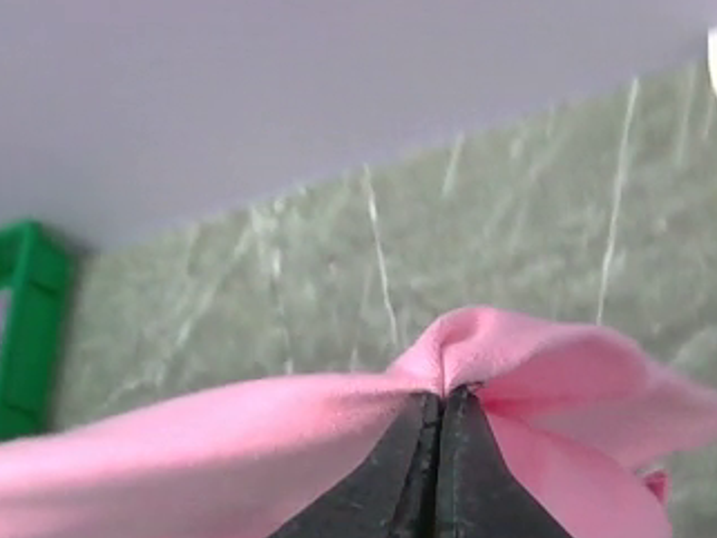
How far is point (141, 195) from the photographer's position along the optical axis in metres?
0.853

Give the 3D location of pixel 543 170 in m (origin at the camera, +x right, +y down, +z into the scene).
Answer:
(0.144, -0.076, 0.674)

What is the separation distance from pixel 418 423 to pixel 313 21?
56.5cm

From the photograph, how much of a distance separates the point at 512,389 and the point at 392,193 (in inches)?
23.88

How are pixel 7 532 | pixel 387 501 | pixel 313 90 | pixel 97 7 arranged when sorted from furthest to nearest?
pixel 313 90, pixel 97 7, pixel 7 532, pixel 387 501

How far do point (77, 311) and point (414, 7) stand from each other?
473mm

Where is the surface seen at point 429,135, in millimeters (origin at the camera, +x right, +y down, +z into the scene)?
(62, -113, 747)

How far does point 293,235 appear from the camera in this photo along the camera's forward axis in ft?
2.587

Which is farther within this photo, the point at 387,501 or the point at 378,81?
the point at 378,81

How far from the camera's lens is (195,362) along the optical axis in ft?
2.583

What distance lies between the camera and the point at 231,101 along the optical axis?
0.733m

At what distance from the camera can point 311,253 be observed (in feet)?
2.522

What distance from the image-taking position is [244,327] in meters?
0.773

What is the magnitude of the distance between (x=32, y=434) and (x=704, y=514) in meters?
0.607

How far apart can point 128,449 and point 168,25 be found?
0.542 metres

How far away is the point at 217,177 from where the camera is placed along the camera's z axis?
32.27 inches

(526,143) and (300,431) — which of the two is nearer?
(300,431)

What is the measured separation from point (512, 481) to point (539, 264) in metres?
0.554

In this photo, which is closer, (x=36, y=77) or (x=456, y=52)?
(x=456, y=52)

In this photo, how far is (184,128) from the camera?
2.514ft

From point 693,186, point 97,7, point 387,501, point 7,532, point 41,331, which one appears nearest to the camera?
point 387,501

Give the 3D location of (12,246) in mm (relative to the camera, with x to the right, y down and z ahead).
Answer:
(-338, -21, 918)

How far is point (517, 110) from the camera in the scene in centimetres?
71.5
